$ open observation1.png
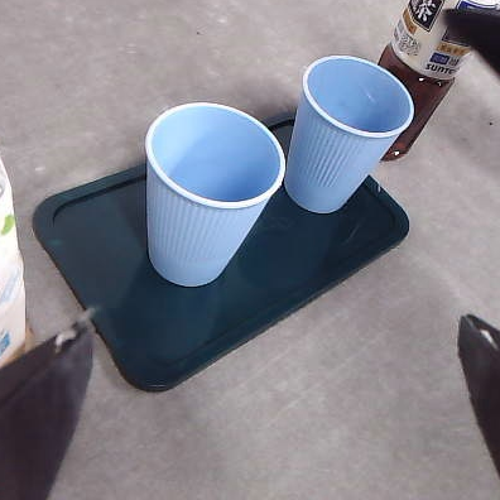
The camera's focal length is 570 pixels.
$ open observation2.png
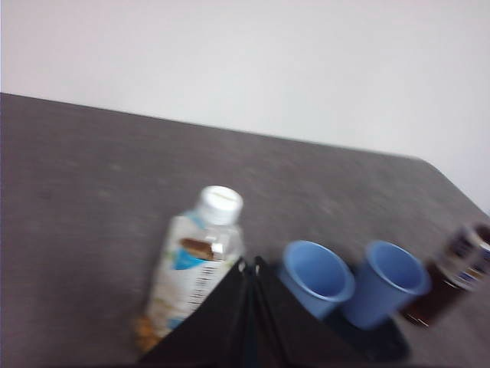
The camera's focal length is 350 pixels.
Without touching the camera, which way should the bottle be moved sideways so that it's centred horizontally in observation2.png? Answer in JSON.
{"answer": "left"}
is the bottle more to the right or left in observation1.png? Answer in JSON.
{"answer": "right"}
